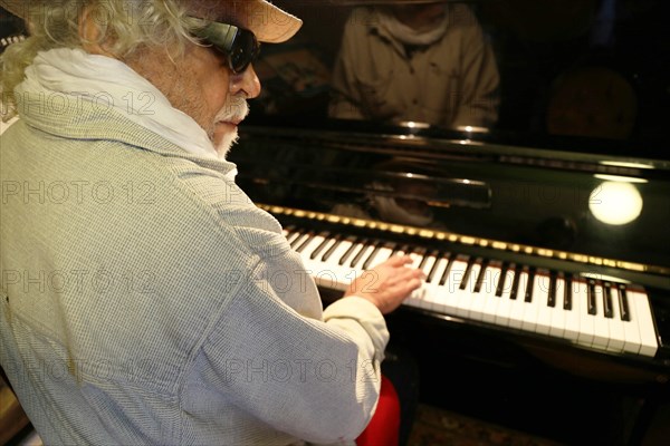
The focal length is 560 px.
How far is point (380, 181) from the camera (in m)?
1.252
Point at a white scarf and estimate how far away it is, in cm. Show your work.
Position in the image: (114, 95)
Edges: (36, 57), (217, 155)
Size in the image = √((217 − 36)² + (155 − 57)²) = 206 px
Actual size ≈ 25.4 cm
Distance = focal length × actual size ÷ size in the image = 560 × 25.4 ÷ 206 = 69.0 cm
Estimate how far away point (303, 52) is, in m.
1.288
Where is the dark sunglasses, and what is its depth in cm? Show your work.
Position in the image: (230, 42)
Edges: (192, 18), (255, 59)
Size in the image = √((255 − 192)² + (59 − 18)²) = 75 px
Actual size ≈ 10.1 cm
Distance = focal length × actual size ÷ size in the image = 560 × 10.1 ÷ 75 = 75.4 cm
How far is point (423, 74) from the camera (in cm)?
119.8
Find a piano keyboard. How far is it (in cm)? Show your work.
Position in the image: (495, 290)
Edges: (290, 243), (652, 327)
Size in the image = √((652 − 290)² + (327 − 243)²) = 372 px
Actual size ≈ 71.6 cm
Distance = focal length × actual size ÷ size in the image = 560 × 71.6 ÷ 372 = 107.8 cm
